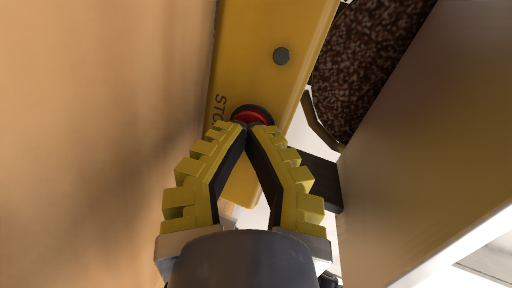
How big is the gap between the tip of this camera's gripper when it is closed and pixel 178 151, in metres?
0.048

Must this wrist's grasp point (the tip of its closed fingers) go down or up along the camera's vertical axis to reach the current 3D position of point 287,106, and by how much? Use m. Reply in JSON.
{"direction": "up", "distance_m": 0.027}

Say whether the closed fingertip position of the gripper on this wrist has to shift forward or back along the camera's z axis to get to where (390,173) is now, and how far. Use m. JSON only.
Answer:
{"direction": "forward", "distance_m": 0.026}

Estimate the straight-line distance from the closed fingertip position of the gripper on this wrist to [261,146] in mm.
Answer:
14

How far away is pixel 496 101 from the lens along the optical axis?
0.092 meters

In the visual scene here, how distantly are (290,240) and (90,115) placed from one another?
7.4cm

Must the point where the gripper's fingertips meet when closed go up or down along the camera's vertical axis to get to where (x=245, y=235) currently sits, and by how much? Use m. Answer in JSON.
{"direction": "down", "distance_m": 0.023}

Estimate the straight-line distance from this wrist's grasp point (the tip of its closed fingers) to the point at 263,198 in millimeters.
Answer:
794

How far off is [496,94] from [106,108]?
166 millimetres

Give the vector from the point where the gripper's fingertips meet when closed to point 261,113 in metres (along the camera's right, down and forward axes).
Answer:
(0.010, -0.023, 0.010)

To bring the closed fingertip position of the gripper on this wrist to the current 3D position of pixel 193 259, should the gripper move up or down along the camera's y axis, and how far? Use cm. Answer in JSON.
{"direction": "down", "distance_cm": 2.9}

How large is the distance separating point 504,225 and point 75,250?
0.557 feet

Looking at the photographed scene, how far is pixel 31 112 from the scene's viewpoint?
1.89 inches

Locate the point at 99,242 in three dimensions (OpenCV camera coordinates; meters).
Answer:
(-0.070, 0.044, 0.089)

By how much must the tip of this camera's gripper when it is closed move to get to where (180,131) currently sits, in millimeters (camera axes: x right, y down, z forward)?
(-42, -11, 5)

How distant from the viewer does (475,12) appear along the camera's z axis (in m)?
0.124

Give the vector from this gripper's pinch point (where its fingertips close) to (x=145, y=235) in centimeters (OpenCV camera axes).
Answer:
(-6.7, 5.8, 0.9)

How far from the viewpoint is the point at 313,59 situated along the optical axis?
114 millimetres

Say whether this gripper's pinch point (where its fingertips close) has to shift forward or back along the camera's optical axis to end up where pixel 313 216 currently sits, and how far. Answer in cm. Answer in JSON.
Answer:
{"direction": "back", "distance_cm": 4.0}

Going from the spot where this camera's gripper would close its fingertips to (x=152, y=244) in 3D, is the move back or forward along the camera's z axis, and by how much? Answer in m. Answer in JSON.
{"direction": "forward", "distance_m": 0.026}
